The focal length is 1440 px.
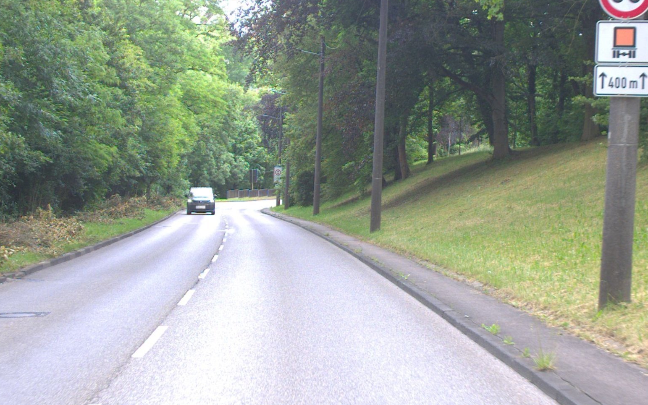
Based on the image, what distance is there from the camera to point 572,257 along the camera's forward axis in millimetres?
22214

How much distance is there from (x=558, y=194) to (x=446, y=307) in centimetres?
2148

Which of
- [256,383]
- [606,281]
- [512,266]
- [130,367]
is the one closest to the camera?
[256,383]

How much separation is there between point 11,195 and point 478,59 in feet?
76.6

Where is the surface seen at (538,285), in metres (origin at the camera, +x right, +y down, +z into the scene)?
(2.99, 1.15, 20.02)

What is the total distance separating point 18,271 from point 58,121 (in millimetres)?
20606

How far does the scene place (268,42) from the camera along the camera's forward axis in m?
61.8

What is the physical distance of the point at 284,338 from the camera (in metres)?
15.1

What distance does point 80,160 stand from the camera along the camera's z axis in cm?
5177

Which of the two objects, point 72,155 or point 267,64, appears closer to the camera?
point 72,155

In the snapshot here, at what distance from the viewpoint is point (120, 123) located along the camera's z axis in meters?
58.4

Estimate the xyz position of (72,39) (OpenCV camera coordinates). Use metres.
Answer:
(-8.94, -5.78, 51.29)

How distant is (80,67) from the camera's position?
165 feet

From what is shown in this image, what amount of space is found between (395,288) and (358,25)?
146 feet

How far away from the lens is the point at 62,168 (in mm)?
50849

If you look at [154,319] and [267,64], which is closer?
[154,319]

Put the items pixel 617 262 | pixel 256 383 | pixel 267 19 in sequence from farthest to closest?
pixel 267 19
pixel 617 262
pixel 256 383

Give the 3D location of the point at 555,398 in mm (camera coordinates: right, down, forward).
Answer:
(1704, 1437, 10600)

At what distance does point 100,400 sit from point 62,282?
14.3 m

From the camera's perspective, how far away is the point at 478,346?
14.2m

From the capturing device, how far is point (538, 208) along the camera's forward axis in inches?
1445

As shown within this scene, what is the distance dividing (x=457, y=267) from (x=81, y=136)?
84.1 ft

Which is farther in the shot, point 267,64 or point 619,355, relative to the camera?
point 267,64
